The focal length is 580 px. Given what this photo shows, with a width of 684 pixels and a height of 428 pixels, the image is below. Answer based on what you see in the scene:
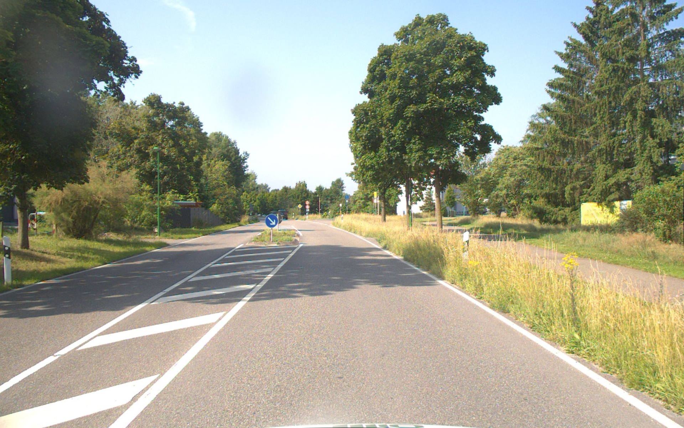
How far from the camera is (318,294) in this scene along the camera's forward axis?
35.5ft

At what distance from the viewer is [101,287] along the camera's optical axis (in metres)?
12.4

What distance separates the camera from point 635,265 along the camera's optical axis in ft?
48.4

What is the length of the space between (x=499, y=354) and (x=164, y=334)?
162 inches

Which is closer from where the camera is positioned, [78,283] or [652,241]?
[78,283]

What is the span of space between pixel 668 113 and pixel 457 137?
18.8m

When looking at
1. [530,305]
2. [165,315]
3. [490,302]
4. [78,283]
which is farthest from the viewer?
[78,283]

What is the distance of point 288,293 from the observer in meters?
11.1

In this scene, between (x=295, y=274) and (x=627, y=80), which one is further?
(x=627, y=80)

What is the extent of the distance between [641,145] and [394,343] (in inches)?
1302

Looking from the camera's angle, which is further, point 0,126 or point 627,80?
point 627,80

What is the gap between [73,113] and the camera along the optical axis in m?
16.7

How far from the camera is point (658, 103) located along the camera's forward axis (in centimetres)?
3634

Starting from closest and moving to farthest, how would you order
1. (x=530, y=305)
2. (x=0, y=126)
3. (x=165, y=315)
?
(x=530, y=305), (x=165, y=315), (x=0, y=126)

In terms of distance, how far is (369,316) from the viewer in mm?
8612

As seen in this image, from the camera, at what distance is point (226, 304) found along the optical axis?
9712mm

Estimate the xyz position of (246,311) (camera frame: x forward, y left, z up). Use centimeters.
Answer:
(912, 160, -152)

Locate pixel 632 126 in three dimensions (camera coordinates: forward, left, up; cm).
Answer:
(3394, -1680, 474)

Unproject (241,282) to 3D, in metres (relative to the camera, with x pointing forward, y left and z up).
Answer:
(12.76, 2.36, -1.52)

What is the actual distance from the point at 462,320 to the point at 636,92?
31.6 meters

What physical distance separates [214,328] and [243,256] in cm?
1233

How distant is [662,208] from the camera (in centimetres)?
2026

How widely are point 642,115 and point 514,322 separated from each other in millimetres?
29719
